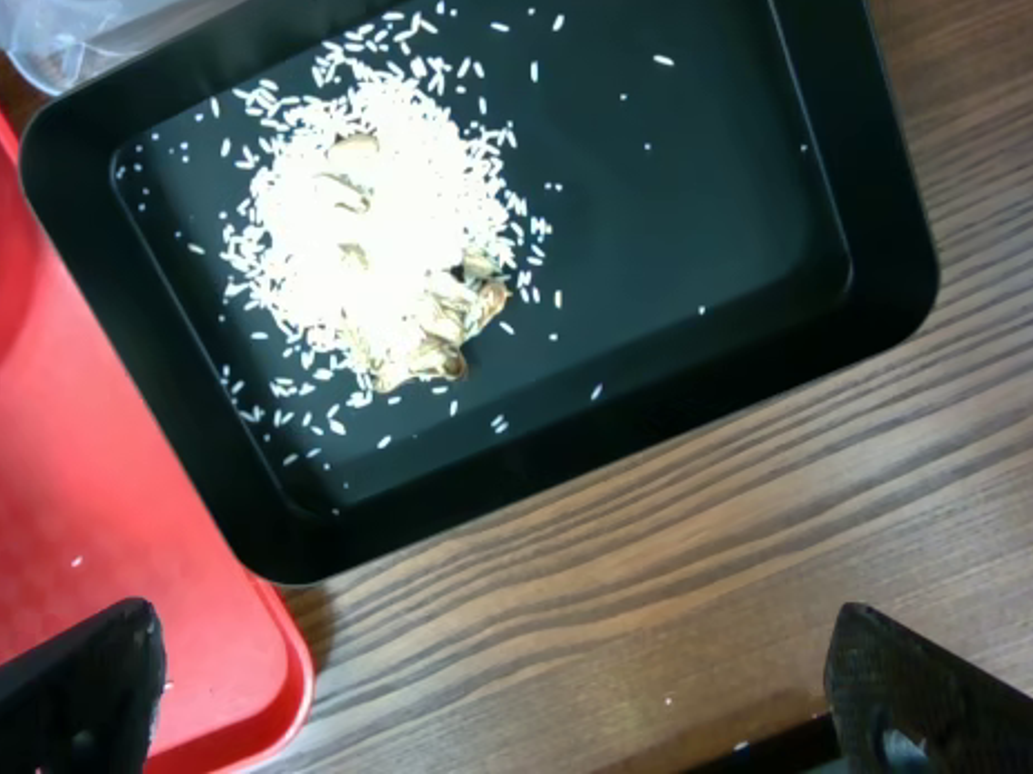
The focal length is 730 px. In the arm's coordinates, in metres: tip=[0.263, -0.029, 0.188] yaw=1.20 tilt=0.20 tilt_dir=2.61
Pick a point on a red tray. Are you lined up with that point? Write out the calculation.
Red tray: at (21, 516)
Going straight down, the gripper lands at: (479, 345)
Offset right in the picture: about -0.192 m
Offset up in the picture: about -0.075 m
Picture right, in the arm's axes = (cos(yaw), sin(yaw)) = (cos(1.20), sin(1.20)) = (0.362, 0.932)
Picture up, in the arm's axes = (-sin(yaw), cos(yaw)) = (-0.932, 0.362)
Move = offset right * picture right + offset up * picture up = -0.192 * (0.362, 0.932) + (-0.075) * (-0.932, 0.362) = (0.000, -0.206) m
Target = tip + move = (0.263, -0.029) + (0.000, -0.206) = (0.263, -0.235) m
Distance to move = sqrt(0.000^2 + (-0.206)^2) = 0.206 m
Lined up (within 0.02 m)? 0.206 >= 0.02, so no
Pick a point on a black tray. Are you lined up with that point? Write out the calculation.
Black tray: at (739, 259)
Going straight down, the gripper lands at: (479, 345)
Offset right in the picture: about 0.101 m
Offset up in the picture: about 0.034 m
Picture right, in the arm's axes = (cos(yaw), sin(yaw)) = (cos(1.20), sin(1.20)) = (0.362, 0.932)
Picture up, in the arm's axes = (-sin(yaw), cos(yaw)) = (-0.932, 0.362)
Move = offset right * picture right + offset up * picture up = 0.101 * (0.362, 0.932) + 0.034 * (-0.932, 0.362) = (0.005, 0.106) m
Target = tip + move = (0.263, -0.029) + (0.005, 0.106) = (0.268, 0.077) m
Distance to move = sqrt(0.005^2 + 0.106^2) = 0.106 m
Lined up (within 0.02 m)? 0.106 >= 0.02, so no
